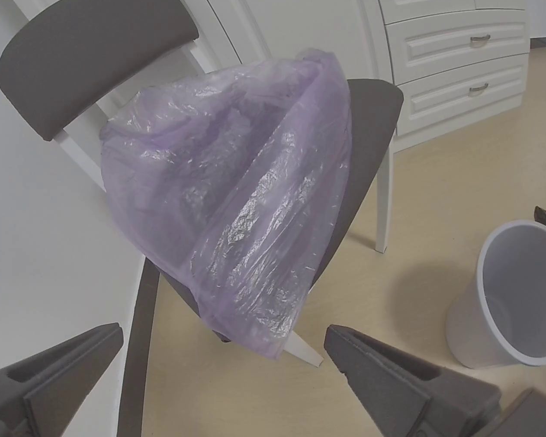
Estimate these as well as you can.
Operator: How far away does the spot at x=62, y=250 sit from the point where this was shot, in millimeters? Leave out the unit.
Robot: 428
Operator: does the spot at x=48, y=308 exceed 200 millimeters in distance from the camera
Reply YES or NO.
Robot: YES
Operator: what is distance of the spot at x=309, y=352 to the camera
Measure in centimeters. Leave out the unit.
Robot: 36
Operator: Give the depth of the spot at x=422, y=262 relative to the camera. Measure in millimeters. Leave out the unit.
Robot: 539
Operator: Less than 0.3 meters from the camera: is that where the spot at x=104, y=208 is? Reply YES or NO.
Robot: NO
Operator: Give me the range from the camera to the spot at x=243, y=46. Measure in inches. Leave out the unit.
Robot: 18
